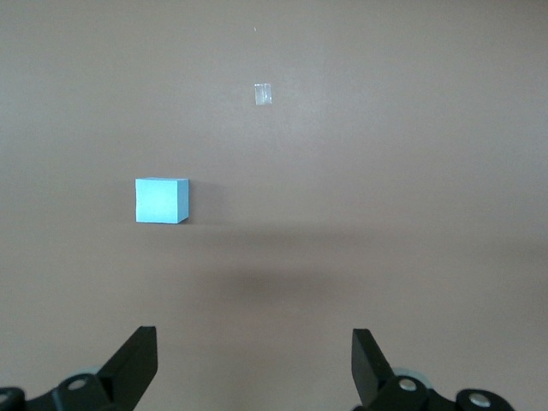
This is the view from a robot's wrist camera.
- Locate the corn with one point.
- I can't spot any corn.
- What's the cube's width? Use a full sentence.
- The estimated width of the cube is 76mm.
